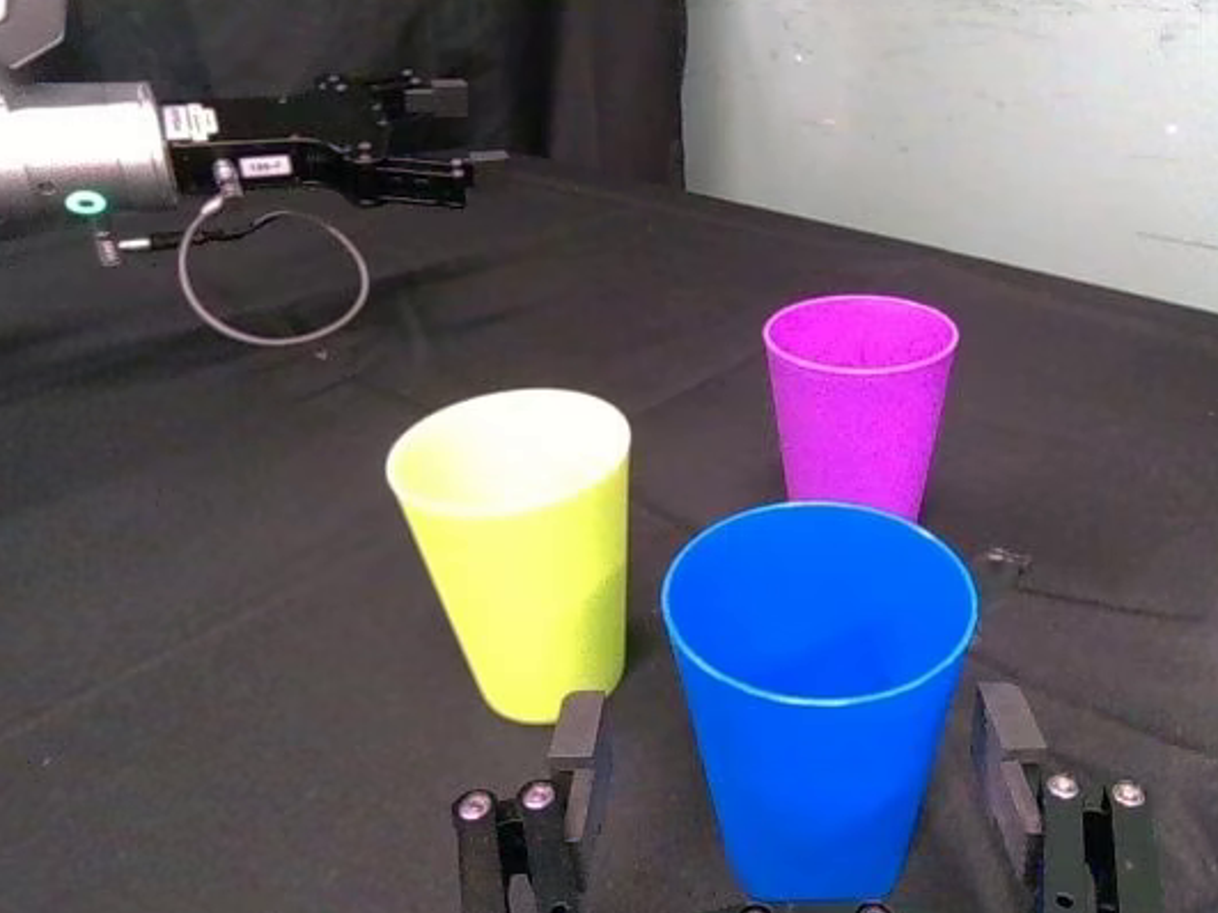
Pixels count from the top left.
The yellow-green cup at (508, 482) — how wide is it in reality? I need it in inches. 2.1 inches.
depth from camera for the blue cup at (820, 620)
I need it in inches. 8.9 inches.
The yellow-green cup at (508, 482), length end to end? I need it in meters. 0.093 meters.
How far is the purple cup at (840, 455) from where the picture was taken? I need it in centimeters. 29.0 centimeters.
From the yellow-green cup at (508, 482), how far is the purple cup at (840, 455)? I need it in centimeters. 10.4 centimeters.
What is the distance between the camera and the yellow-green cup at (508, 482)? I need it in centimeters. 26.9 centimeters.
